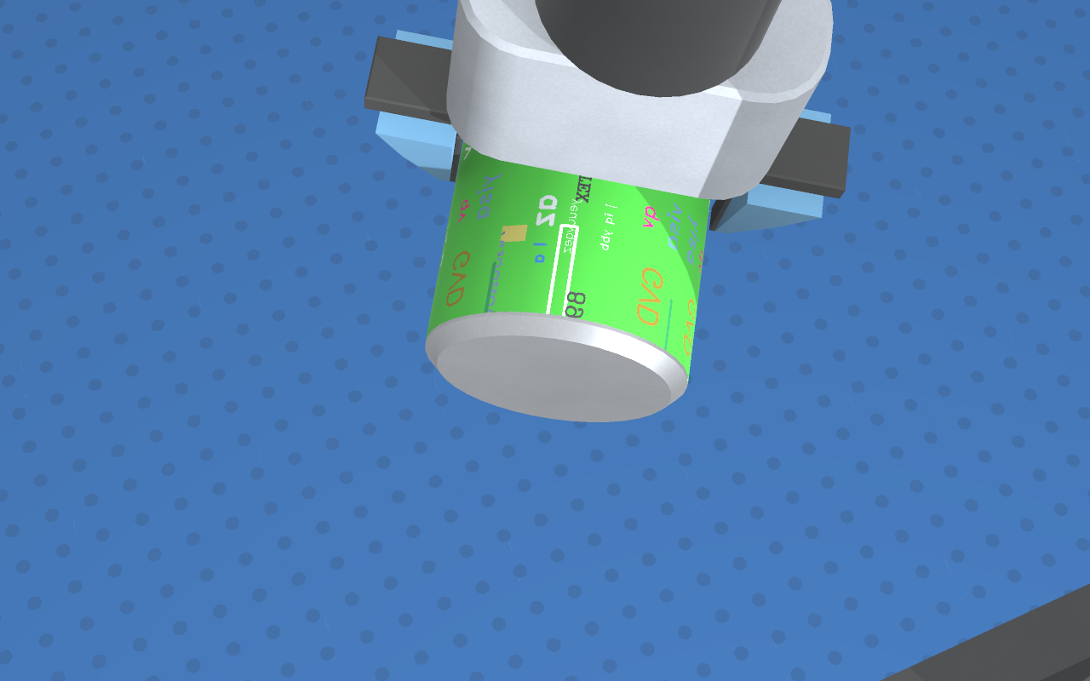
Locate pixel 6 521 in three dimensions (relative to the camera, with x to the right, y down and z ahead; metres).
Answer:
(-0.505, 0.170, 1.440)

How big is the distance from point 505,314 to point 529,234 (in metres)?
0.023

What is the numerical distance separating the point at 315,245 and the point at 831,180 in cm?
122.4

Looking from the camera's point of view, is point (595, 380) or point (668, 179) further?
point (595, 380)

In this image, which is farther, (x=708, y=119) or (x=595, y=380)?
(x=595, y=380)

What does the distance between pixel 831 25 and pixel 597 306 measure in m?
0.094

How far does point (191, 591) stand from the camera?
1.413 metres

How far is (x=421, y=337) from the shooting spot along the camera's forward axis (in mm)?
1532

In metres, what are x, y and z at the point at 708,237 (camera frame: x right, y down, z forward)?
(0.169, -0.107, 1.589)

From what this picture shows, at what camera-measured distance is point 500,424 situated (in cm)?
149.1

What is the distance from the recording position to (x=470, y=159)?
16.98 inches

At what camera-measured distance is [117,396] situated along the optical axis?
1.499 meters

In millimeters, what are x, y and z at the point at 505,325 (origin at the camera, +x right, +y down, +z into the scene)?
(-10, -4, 399)

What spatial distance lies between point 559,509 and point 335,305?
313 mm

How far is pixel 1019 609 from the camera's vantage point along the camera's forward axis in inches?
55.74

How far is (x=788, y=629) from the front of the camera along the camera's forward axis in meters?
1.404

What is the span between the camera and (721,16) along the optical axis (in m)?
0.305

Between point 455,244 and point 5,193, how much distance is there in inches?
51.26

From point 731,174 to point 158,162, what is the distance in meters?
1.334

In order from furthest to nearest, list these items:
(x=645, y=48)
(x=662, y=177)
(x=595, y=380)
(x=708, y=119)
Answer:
(x=595, y=380), (x=662, y=177), (x=708, y=119), (x=645, y=48)

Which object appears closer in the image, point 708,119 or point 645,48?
point 645,48

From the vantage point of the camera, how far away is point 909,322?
5.077ft

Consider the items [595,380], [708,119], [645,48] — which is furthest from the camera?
[595,380]
